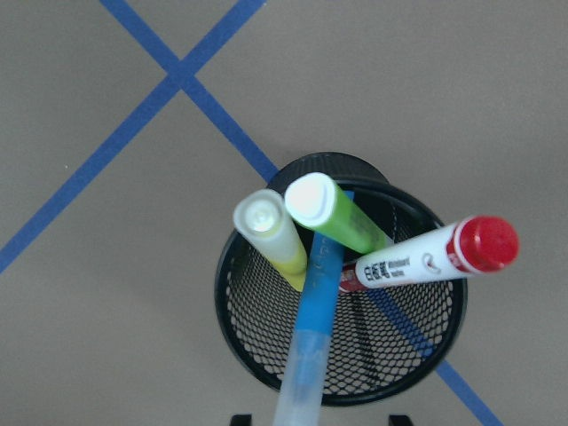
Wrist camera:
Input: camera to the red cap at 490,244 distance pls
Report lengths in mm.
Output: About 101 millimetres.
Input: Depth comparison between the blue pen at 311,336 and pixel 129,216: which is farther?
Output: Pixel 129,216.
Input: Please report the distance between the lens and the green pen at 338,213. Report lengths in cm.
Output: About 12.2 centimetres.
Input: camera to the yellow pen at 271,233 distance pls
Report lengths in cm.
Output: About 12.0 centimetres.
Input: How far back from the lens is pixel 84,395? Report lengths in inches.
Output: About 11.1 inches.
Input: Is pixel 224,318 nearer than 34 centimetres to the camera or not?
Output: Yes.
